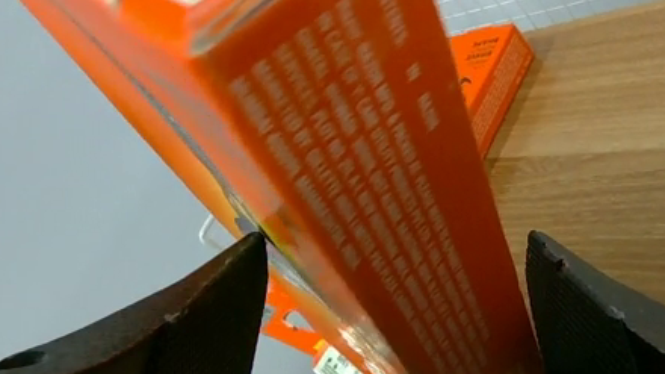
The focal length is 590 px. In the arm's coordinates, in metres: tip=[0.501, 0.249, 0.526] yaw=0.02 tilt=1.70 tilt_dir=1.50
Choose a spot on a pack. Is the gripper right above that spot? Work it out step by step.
Pack: at (404, 194)
Where the gripper would land: (393, 247)
Offset right in the picture ≈ 0.034 m
Offset up in the picture ≈ -0.038 m, ignoring height (the point only appears above the landing spot because of the viewpoint)
Picture right, in the arm's axes = (cos(yaw), sin(yaw)) = (cos(0.02), sin(0.02)) = (1.000, 0.020)
Picture up, in the arm's axes = (-sin(yaw), cos(yaw)) = (-0.020, 1.000)
Move = offset right × picture right + offset up × picture up = 0.034 × (1.000, 0.020) + (-0.038) × (-0.020, 1.000) = (0.035, -0.037) m
Goal = tip + move = (0.501, 0.249) + (0.035, -0.037) = (0.536, 0.212) m
Length of the move = √(0.035² + (-0.037)²) = 0.051 m
Lined up (within 0.02 m)? 0.051 ≥ 0.02, so no
